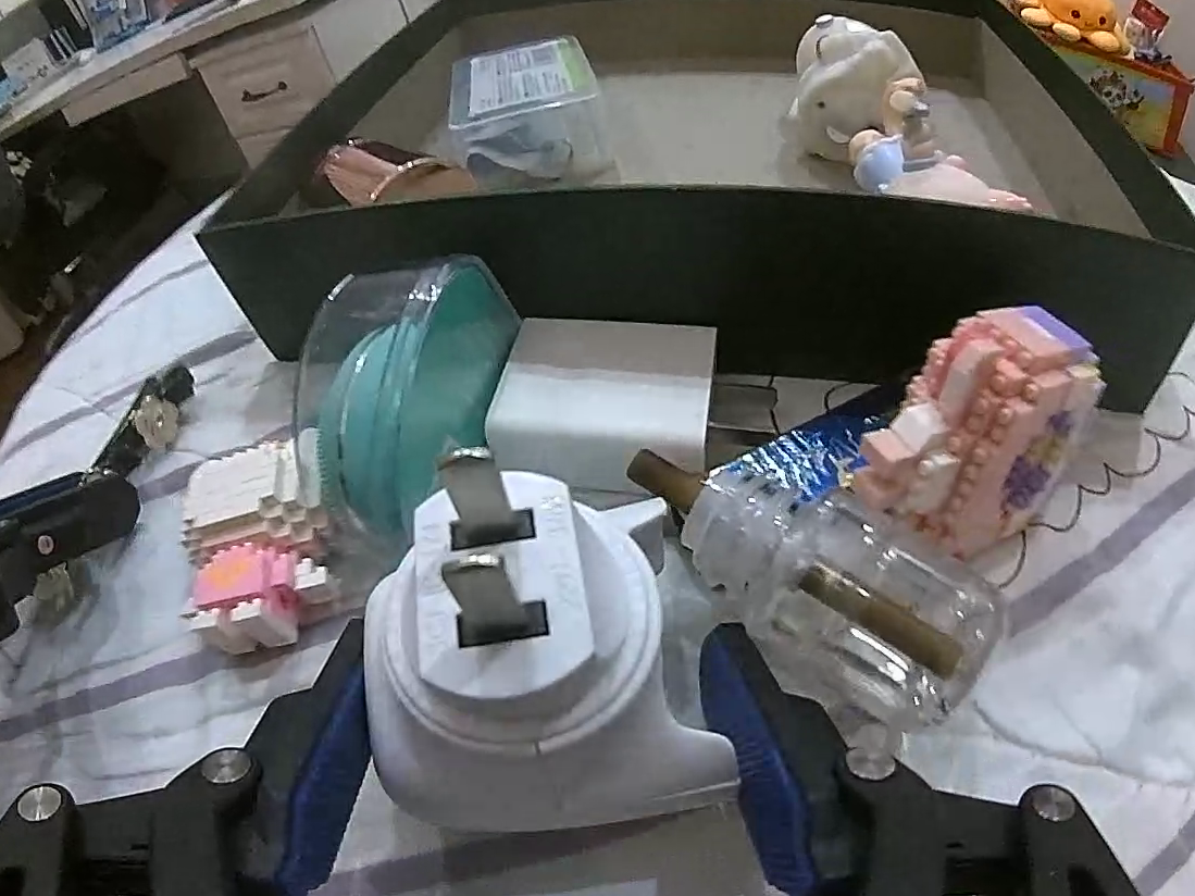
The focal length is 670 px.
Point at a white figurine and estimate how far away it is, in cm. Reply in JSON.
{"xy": [855, 89], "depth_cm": 18.6}
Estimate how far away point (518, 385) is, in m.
0.15
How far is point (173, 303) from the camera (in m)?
0.25
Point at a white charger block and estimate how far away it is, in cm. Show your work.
Location: (610, 399)
Opposite edges: (491, 407), (708, 421)
Span in the image = √((708 − 491)² + (421 − 407)²) = 217 px
Real span ≈ 4.8 cm
Distance from the camera = focal length × real span ÷ span in the image = 670 × 4.8 ÷ 217 = 14.8 cm
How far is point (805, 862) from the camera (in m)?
0.06
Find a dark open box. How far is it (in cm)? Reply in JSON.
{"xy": [719, 247], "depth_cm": 13.7}
